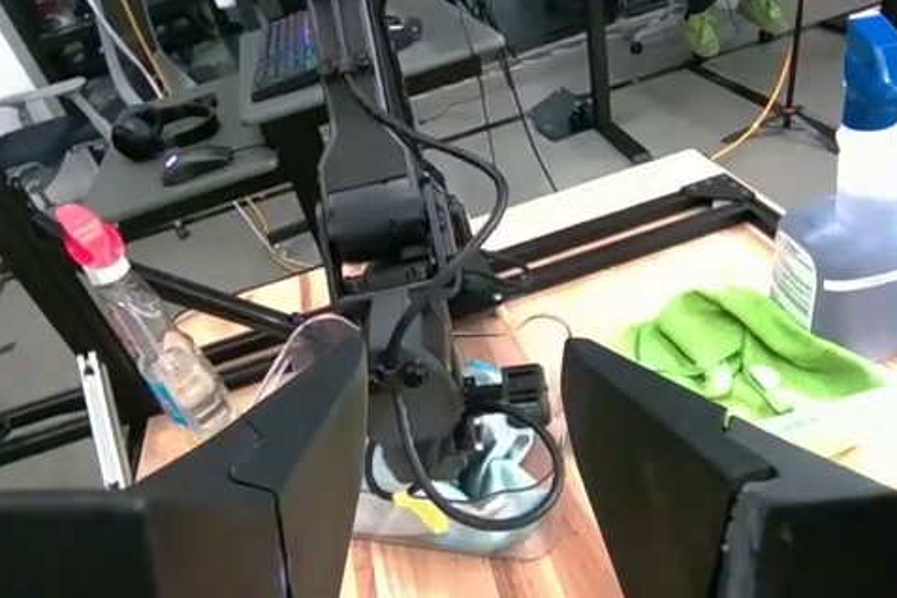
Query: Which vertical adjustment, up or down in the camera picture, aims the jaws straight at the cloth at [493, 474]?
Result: Down
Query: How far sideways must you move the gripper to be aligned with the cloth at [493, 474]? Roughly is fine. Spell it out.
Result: Right five centimetres
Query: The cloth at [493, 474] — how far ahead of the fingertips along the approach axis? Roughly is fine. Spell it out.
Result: Twenty-nine centimetres
